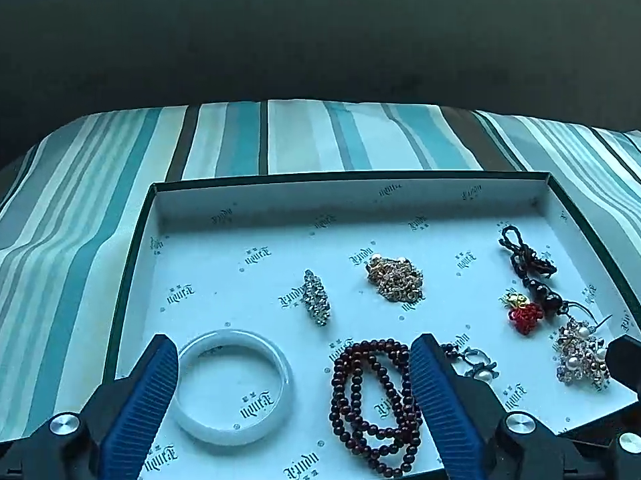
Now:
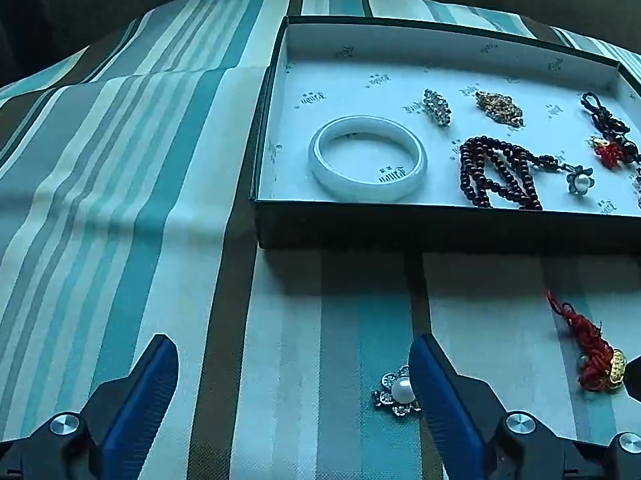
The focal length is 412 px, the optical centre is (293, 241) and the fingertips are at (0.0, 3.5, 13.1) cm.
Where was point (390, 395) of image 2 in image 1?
out of view
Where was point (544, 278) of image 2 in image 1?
out of view
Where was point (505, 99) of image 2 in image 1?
[402, 268]
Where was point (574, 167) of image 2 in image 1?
[476, 358]
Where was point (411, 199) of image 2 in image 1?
[276, 437]
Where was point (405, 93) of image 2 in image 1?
[285, 273]
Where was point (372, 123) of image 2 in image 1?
[237, 337]
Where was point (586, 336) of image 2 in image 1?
out of view
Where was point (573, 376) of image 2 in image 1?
out of view
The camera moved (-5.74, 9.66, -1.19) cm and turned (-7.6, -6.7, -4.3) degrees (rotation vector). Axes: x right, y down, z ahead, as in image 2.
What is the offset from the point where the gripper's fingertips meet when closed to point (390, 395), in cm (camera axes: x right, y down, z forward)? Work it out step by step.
Same point in image 1: out of view, so can't triangulate
Depth ≈ 15.5 cm
Right of the camera ≈ 3.9 cm
Down from the camera ≈ 6.2 cm
Offset = (right, down, depth) - fingertips = (3.9, 6.2, 15.5) - (0.0, 3.5, 13.1) = (3.9, 2.7, 2.4) cm
Between the fingers? no
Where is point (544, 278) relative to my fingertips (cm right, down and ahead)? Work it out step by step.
Same point in image 1: out of view, so can't triangulate
Depth ≈ 18.7 cm
Right of the camera ≈ 13.2 cm
Down from the camera ≈ 2.0 cm
Offset = (right, down, depth) - fingertips = (13.2, 2.0, 18.7) - (0.0, 3.5, 13.1) = (13.2, -1.5, 5.6) cm
Between the fingers? no
